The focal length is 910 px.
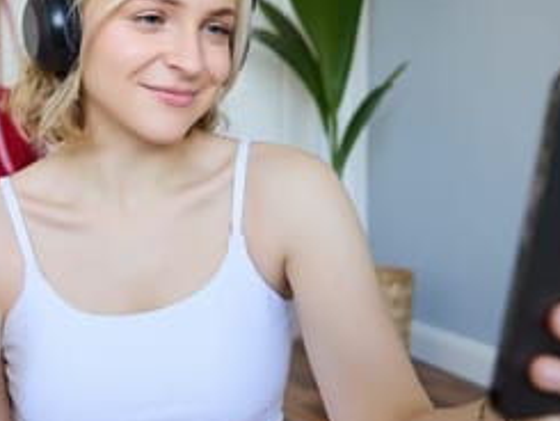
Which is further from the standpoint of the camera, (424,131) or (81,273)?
(424,131)

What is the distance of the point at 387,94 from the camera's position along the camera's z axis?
289 cm

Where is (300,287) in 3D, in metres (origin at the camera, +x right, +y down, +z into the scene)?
(0.01, 0.06, 0.79)

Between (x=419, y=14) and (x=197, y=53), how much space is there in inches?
82.1

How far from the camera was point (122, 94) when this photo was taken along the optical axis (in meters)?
0.72

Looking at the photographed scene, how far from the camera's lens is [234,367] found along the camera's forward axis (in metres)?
0.76

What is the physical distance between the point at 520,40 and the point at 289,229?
1.74m

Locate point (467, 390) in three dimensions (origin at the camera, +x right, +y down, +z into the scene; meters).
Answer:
(0.47, 0.47, 2.55)

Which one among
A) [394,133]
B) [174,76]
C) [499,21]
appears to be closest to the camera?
[174,76]

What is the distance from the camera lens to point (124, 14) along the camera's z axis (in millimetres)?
713

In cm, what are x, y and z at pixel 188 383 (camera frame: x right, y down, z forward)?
(-8, 14, 74)

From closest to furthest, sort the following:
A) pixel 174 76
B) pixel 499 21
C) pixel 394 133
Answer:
1. pixel 174 76
2. pixel 499 21
3. pixel 394 133

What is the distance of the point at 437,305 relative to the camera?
276 cm

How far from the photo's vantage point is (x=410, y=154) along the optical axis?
2.80 metres

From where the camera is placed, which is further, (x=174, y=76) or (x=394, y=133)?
(x=394, y=133)

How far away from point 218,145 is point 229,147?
10mm

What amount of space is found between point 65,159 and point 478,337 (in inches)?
77.9

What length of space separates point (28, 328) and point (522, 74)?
73.5 inches

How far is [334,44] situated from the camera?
257cm

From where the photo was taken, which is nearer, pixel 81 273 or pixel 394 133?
pixel 81 273

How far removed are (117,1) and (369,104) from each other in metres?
1.90

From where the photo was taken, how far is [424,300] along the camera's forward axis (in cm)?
282

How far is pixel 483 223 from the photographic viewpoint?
2.55 metres
